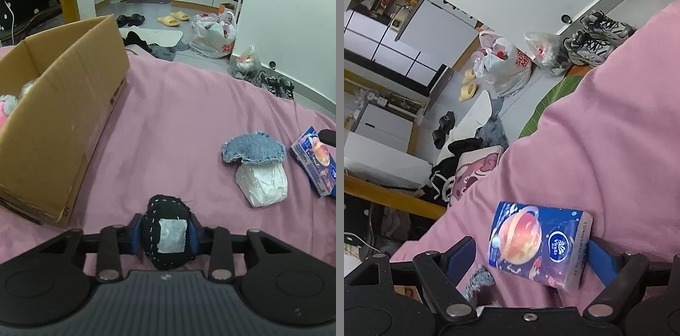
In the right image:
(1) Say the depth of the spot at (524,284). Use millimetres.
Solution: About 163 mm.
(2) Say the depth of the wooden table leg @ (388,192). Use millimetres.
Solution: About 929 mm.
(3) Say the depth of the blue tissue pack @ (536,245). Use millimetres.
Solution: About 145 mm.
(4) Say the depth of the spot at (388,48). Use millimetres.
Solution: About 2220 mm.
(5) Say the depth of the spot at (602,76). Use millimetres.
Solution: About 166 mm.
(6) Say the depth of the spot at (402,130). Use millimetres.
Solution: About 2467 mm.
